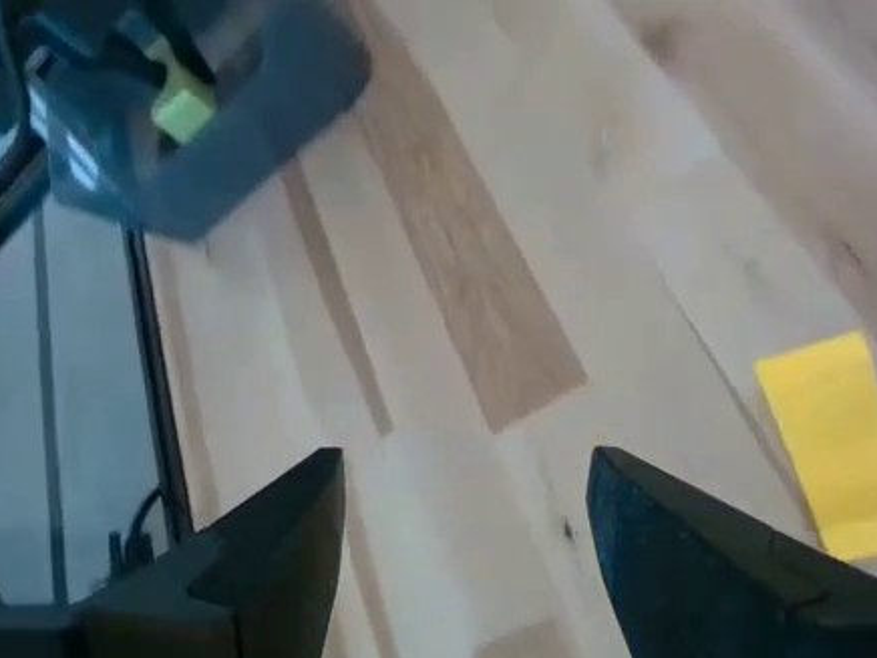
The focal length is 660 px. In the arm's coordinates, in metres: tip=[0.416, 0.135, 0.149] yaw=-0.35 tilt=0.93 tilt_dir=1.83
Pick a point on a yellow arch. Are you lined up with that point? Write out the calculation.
Yellow arch: at (851, 443)
Spot straight below the gripper: (704, 550)
Error right in the image ≈ 0.050 m
Error up in the image ≈ 0.027 m
Image right, in the arm's axes = (cos(yaw), sin(yaw)) = (cos(-0.35), sin(-0.35)) = (0.939, -0.343)
Image up, in the arm's axes = (-sin(yaw), cos(yaw)) = (0.343, 0.939)
Move = error right × image right + error up × image up = 0.050 × (0.939, -0.343) + 0.027 × (0.343, 0.939) = (0.056, 0.008) m
New position = tip + move = (0.416, 0.135) + (0.056, 0.008) = (0.472, 0.143) m
Length of the move = √(0.056² + 0.008²) = 0.057 m
Lined up (within 0.02 m)? 0.057 ≥ 0.02, so no
